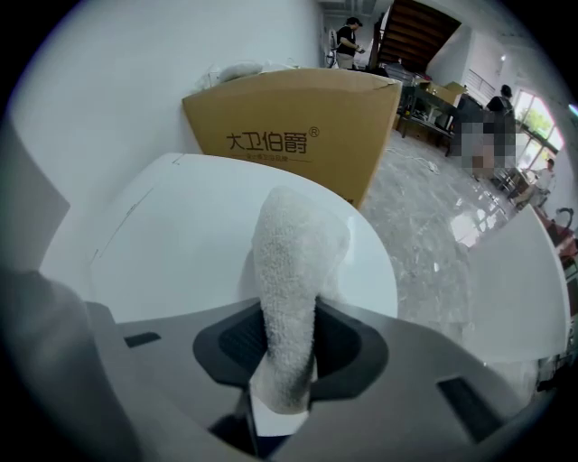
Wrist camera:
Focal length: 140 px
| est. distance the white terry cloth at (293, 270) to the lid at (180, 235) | 18.3 centimetres |
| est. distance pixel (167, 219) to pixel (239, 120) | 44.0 centimetres |
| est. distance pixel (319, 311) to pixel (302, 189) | 16.9 centimetres |
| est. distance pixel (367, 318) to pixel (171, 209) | 30.3 centimetres |
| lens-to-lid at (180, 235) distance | 16.9 centimetres |
